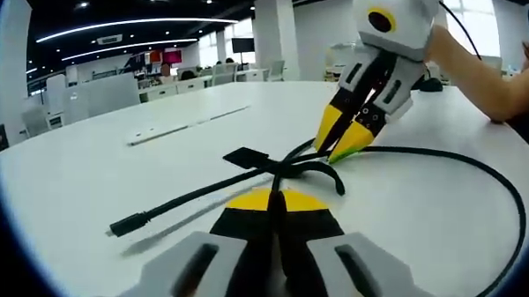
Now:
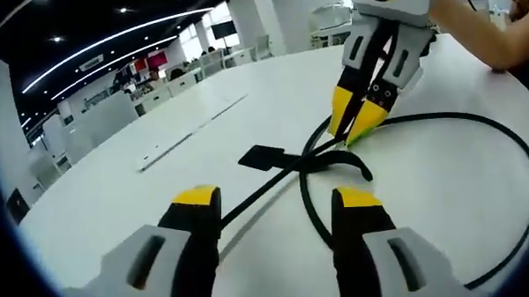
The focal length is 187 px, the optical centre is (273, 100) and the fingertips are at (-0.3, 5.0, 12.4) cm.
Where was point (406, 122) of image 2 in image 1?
[392, 152]
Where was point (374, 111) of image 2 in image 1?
[360, 132]
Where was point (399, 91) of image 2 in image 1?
[388, 117]
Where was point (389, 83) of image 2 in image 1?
[378, 108]
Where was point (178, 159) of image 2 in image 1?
[169, 144]
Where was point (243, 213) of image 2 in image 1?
[208, 196]
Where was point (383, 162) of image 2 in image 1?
[361, 183]
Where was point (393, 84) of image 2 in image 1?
[382, 109]
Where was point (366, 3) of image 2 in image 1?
[369, 32]
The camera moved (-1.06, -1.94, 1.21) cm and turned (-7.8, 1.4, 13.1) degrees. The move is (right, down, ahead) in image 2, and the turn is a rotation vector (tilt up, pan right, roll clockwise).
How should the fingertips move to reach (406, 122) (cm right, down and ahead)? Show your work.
In image 1: (392, 152)
Lens distortion: significant, but it mostly cancels in the depth
Corrected for the turn = (392, 152) rotated by (7.8, -1.4, -13.1) degrees = (389, 99)
Parallax in y = 99 - 122 = -23 px
Pixels from centre = 99 - 100 = -1 px
Depth = (focal length * move down - pixels from centre * move ahead) / parallax = (187 * (-1.94) - (-1) * 1.21) / (-23) = (-362.78 - (-1.21)) / (-23) = -361.57 / (-23) = 15.7 cm
Right of the camera ~ 13.7 cm
Down from the camera ~ 2.2 cm
Offset = (right, down, depth) - fingertips = (13.7, 2.2, 15.7) - (-0.3, 5.0, 12.4) = (14.0, -2.8, 3.3) cm
Between the fingers? no
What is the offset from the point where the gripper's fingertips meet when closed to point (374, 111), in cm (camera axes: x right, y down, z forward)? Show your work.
In image 1: (360, 132)
Lens distortion: significant, but it mostly cancels in the depth
Corrected for the turn = (360, 132) rotated by (7.8, -1.4, -13.1) degrees = (356, 87)
Parallax in y = 87 - 111 = -24 px
Pixels from centre = 87 - 100 = -13 px
Depth = (focal length * move down - pixels from centre * move ahead) / parallax = (187 * (-1.94) - (-13) * 1.21) / (-24) = (-362.78 - (-15.73)) / (-24) = -347.05 / (-24) = 14.5 cm
Right of the camera ~ 8.7 cm
Down from the camera ~ 0.9 cm
Offset = (right, down, depth) - fingertips = (8.7, 0.9, 14.5) - (-0.3, 5.0, 12.4) = (9.0, -4.1, 2.1) cm
Between the fingers? no
